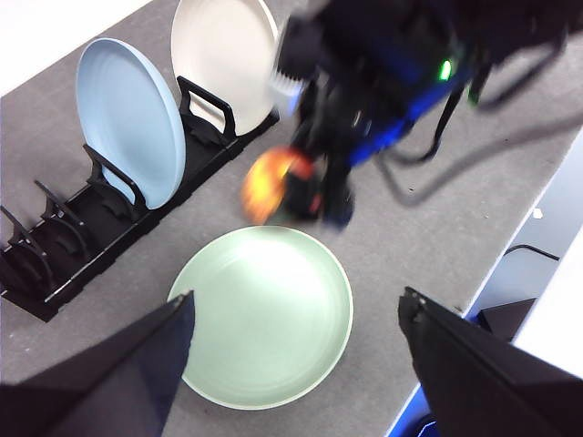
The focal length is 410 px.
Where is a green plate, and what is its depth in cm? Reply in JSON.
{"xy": [263, 315], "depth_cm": 46.0}
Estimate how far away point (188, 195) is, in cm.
55.8
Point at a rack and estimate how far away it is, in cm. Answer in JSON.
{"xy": [100, 227], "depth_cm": 53.4}
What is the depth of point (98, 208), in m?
0.551
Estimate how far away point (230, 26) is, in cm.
56.1
